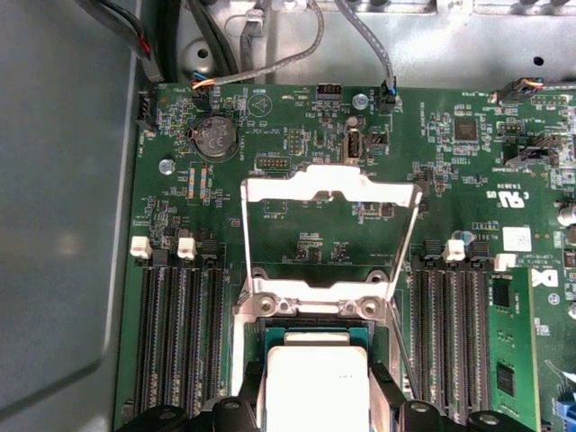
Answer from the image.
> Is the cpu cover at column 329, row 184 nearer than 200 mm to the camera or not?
yes
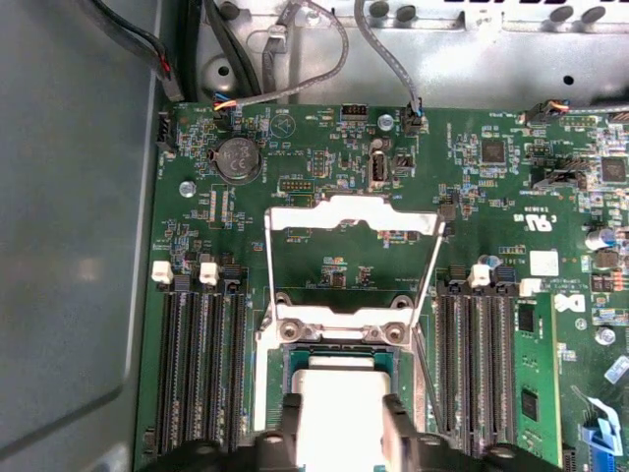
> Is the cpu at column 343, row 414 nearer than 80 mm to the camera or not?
no
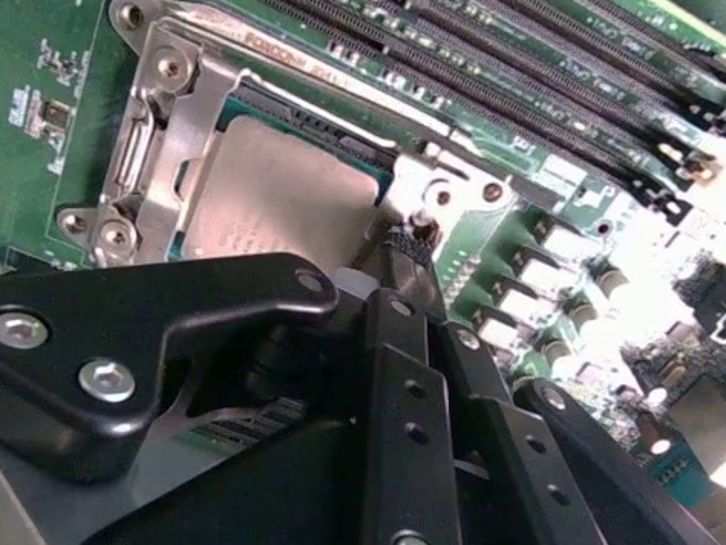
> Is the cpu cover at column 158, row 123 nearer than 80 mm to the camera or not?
no
